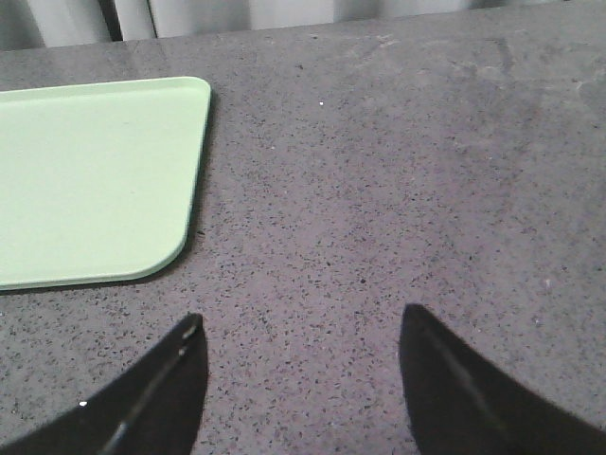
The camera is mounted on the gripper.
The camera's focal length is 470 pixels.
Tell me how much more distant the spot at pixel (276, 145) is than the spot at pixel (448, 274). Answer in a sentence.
Along the optical axis, the spot at pixel (276, 145) is offset behind the spot at pixel (448, 274) by 0.115 m.
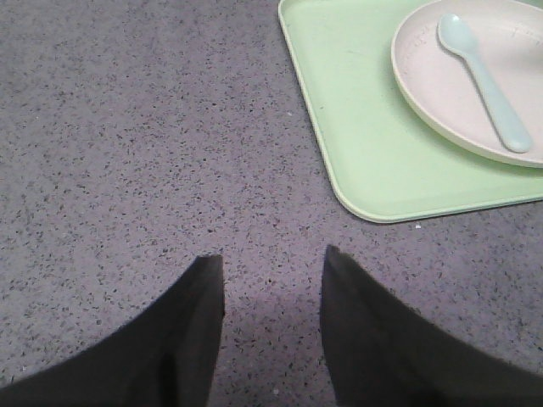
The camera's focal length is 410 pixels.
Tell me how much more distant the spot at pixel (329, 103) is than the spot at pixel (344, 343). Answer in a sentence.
Along the optical axis, the spot at pixel (329, 103) is offset behind the spot at pixel (344, 343) by 0.255 m.
